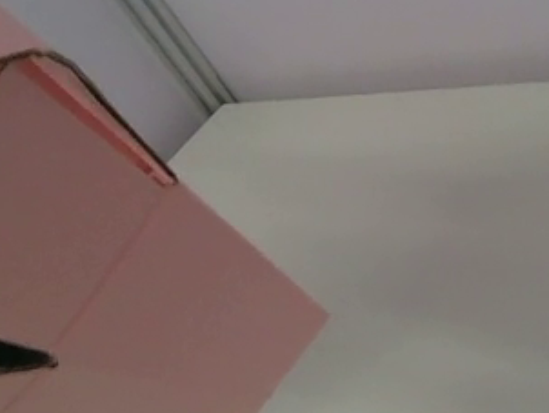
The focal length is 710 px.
deeper object, the box at (44,308) vs pixel (168,384): pixel (168,384)
deeper object, pixel (404,191) vs pixel (46,184): pixel (404,191)
deeper object, pixel (6,146) vs pixel (440,393): pixel (440,393)
